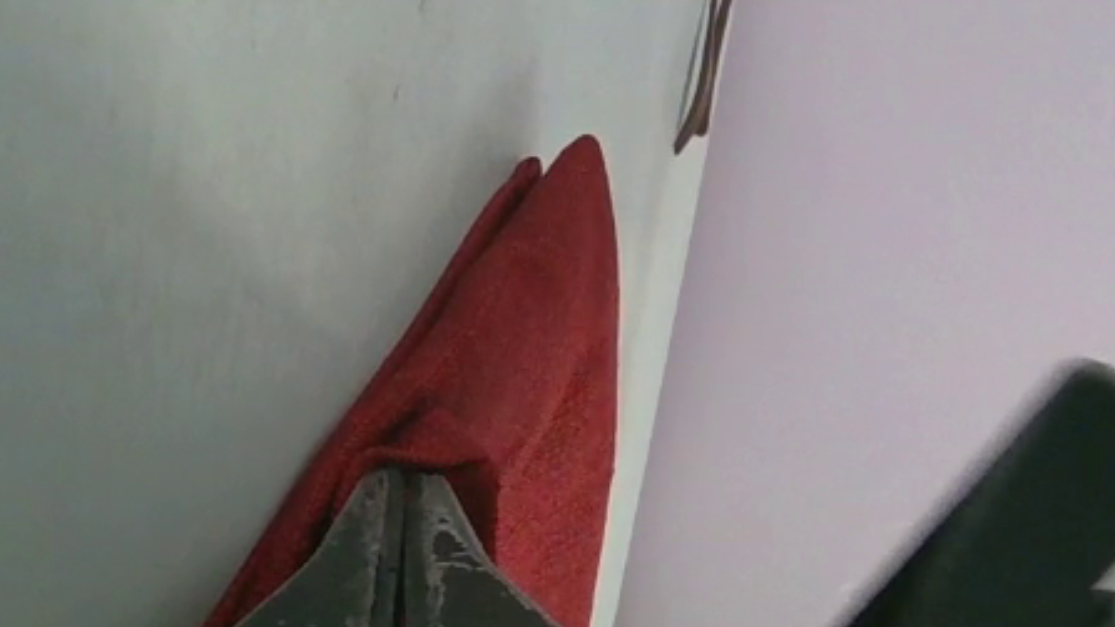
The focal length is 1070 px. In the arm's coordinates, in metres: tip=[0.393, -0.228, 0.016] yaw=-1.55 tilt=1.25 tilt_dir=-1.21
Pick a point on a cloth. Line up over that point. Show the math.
Cloth: at (479, 411)
Spot straight below the gripper: (339, 481)
Offset right in the image ≈ 0.029 m
Offset up in the image ≈ -0.004 m
Image right, in the arm's axes = (cos(yaw), sin(yaw)) = (cos(-1.55), sin(-1.55)) = (0.021, -1.000)
Image up, in the arm's axes = (-sin(yaw), cos(yaw)) = (1.000, 0.021)
Move = offset right * image right + offset up * image up = 0.029 * (0.021, -1.000) + (-0.004) * (1.000, 0.021) = (-0.003, -0.029) m
Goal = tip + move = (0.393, -0.228) + (-0.003, -0.029) = (0.390, -0.257) m
Distance to move = sqrt((-0.003)^2 + (-0.029)^2) = 0.029 m
Lined up to begin with (within 0.02 m)? 0.029 >= 0.02, so no
